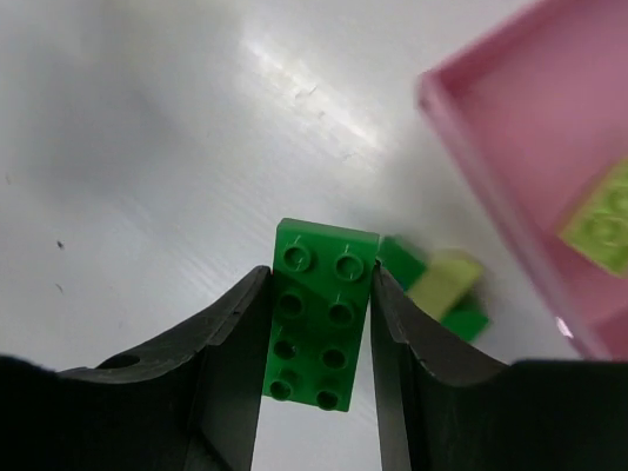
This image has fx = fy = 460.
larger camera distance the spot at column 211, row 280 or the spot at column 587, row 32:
the spot at column 211, row 280
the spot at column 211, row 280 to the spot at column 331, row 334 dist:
14.2cm
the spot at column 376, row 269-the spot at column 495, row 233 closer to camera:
the spot at column 376, row 269
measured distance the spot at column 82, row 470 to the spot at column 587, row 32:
25.7cm
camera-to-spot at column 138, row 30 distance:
26.0cm
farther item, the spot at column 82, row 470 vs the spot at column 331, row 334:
the spot at column 331, row 334
